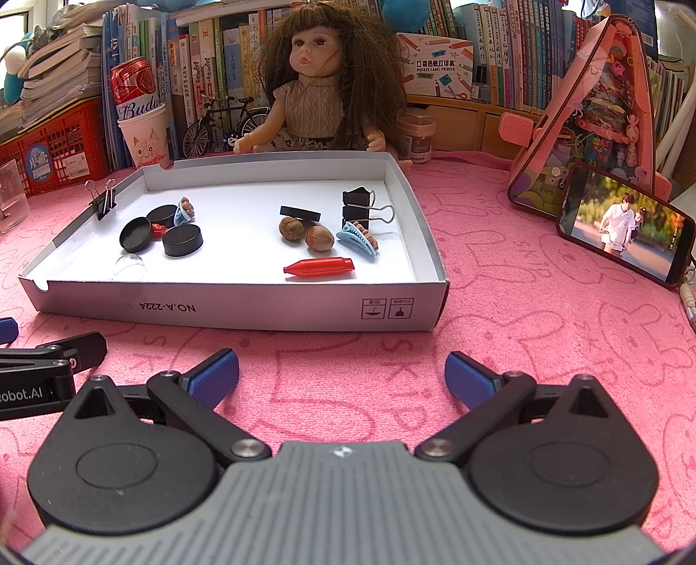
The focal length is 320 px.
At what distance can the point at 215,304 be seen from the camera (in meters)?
0.161

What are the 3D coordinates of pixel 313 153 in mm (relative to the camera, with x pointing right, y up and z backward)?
(-33, 134, -332)

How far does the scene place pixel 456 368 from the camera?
12.4 centimetres

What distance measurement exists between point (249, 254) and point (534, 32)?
0.561 metres

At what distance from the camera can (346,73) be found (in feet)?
1.073

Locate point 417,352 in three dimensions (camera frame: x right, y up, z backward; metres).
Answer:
(0.039, -0.040, -0.167)

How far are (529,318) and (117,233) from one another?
14.13 inches

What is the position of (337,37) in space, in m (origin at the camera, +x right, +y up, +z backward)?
(-0.008, 0.273, -0.296)

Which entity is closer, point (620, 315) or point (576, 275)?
point (620, 315)

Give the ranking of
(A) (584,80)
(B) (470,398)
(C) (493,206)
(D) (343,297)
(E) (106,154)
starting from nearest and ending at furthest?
(B) (470,398), (D) (343,297), (A) (584,80), (C) (493,206), (E) (106,154)

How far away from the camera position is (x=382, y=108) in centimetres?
34.8

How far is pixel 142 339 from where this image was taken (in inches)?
6.45

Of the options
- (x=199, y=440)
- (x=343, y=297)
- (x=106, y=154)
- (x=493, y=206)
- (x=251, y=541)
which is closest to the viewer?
(x=251, y=541)

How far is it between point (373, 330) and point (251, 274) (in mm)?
96

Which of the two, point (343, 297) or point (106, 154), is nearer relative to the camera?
point (343, 297)

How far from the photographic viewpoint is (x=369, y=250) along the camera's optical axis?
22.8 centimetres

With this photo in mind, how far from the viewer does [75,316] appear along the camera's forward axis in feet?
0.564

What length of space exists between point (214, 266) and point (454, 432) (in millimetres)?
204

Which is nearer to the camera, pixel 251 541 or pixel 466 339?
pixel 251 541

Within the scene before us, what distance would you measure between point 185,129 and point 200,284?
431 millimetres

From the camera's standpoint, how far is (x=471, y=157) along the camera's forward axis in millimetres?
438

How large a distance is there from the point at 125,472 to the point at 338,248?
212 millimetres

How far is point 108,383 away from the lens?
0.225 feet
